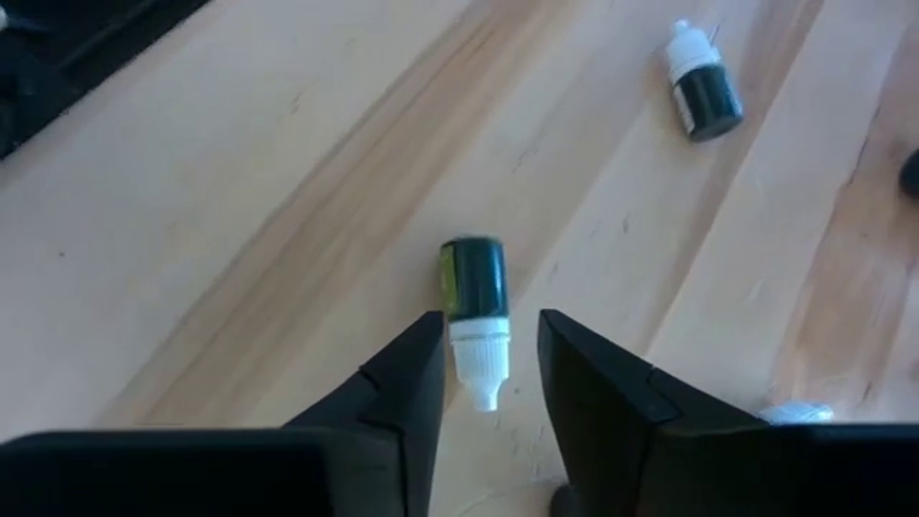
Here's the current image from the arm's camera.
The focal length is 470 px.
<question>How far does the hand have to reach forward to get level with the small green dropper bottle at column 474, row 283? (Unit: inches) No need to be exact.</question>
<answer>1 in</answer>
